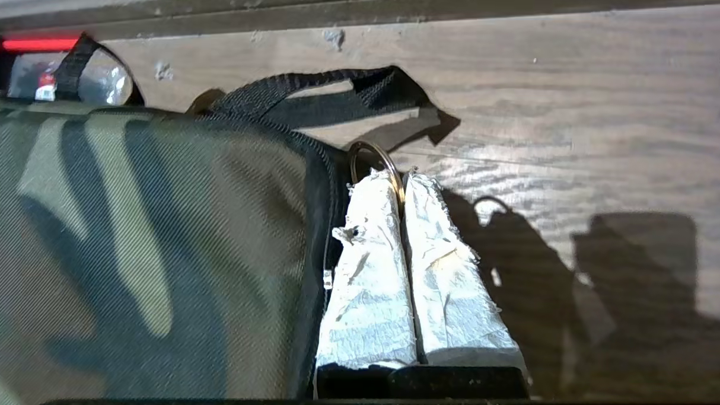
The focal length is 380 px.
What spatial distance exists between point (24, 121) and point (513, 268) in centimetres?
27.1

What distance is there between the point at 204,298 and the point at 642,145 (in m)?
0.25

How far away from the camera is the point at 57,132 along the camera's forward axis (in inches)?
6.22

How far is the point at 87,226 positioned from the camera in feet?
0.49

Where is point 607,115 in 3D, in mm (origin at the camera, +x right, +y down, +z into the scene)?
(151, -53, 231)

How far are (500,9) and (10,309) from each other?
1.028ft

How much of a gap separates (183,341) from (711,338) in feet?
0.85

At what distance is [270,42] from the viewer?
34.8 centimetres

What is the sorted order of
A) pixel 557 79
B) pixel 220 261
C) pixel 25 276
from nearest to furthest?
pixel 220 261 → pixel 25 276 → pixel 557 79

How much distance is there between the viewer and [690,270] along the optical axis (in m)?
0.21

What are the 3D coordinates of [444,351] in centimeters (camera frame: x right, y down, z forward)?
(1.7, 2.9, 7.4)

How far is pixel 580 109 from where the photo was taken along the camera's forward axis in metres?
0.24

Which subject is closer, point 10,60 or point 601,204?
point 601,204

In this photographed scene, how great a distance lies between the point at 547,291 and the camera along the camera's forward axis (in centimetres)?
23.8

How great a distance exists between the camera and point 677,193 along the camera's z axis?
21.3 cm

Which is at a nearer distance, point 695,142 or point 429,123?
point 695,142

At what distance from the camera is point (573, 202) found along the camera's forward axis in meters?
0.23

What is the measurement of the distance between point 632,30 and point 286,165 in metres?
0.23

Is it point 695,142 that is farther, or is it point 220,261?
point 695,142

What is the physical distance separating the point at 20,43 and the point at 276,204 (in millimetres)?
606

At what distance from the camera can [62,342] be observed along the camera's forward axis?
0.15 metres

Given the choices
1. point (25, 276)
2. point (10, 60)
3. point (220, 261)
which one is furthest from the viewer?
point (10, 60)

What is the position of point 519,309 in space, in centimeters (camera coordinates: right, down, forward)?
(10.3, 6.9, 24.4)
